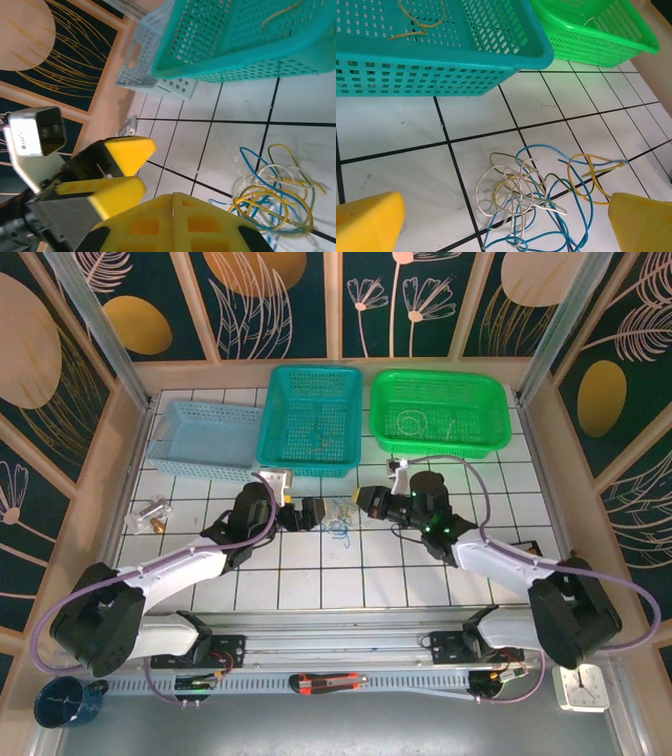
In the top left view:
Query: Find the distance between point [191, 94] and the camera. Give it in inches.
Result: About 16.0 inches.
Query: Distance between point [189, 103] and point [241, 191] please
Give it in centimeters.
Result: approx 20.5 centimeters
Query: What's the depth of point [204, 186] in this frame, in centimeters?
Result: 30.7 centimeters from the camera.
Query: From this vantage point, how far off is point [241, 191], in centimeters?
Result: 25.4 centimeters.
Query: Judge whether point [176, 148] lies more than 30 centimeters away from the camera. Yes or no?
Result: Yes.
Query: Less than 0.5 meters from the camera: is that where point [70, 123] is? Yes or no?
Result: No.
